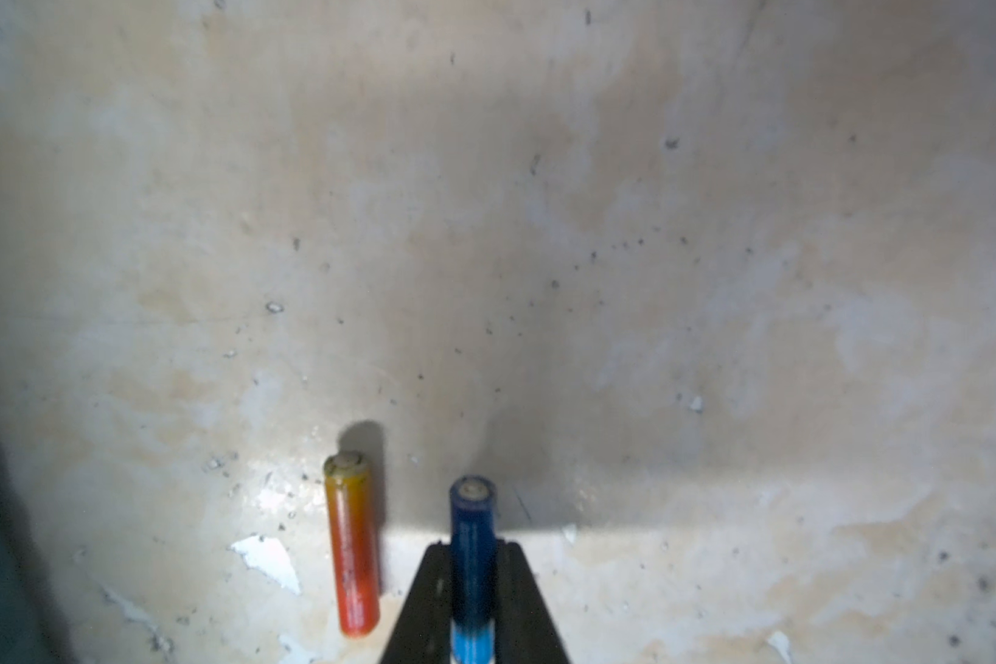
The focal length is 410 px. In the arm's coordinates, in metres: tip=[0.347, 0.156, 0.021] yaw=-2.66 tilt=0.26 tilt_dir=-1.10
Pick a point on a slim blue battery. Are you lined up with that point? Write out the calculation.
Slim blue battery: at (473, 513)
Spot straight below the gripper: (456, 569)
Error right in the image ≈ 0.003 m
Error up in the image ≈ 0.018 m
Image right, in the arm's axes = (cos(yaw), sin(yaw)) = (cos(-2.66), sin(-2.66)) = (-0.886, -0.463)
Image up, in the arm's axes = (-sin(yaw), cos(yaw)) = (0.463, -0.886)
Move = error right × image right + error up × image up = 0.003 × (-0.886, -0.463) + 0.018 × (0.463, -0.886) = (0.006, -0.017) m
Target = tip + move = (0.347, 0.156) + (0.006, -0.017) = (0.353, 0.139) m
Distance to move = √(0.006² + (-0.017)²) = 0.018 m
Lined up (within 0.02 m)? 0.018 < 0.02, so yes
